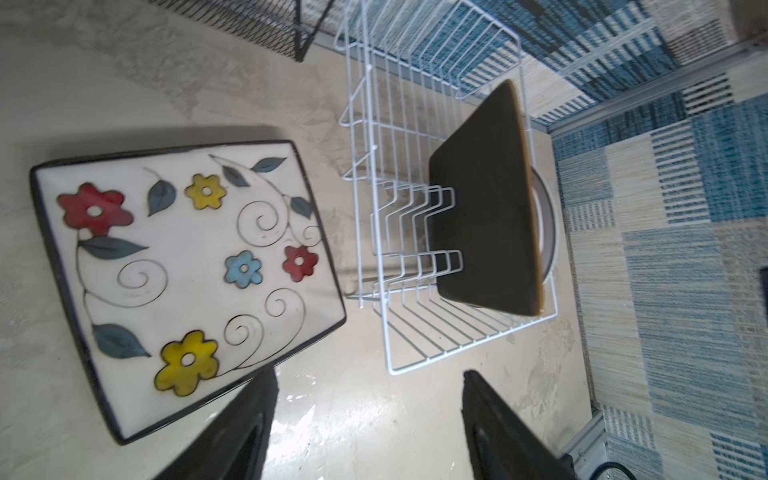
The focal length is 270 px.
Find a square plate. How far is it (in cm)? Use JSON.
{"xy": [185, 235], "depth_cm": 25.4}
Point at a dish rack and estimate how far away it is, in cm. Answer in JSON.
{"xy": [428, 54], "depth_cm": 47.5}
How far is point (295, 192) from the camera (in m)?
0.312
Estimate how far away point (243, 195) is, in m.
0.287
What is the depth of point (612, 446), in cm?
69.3
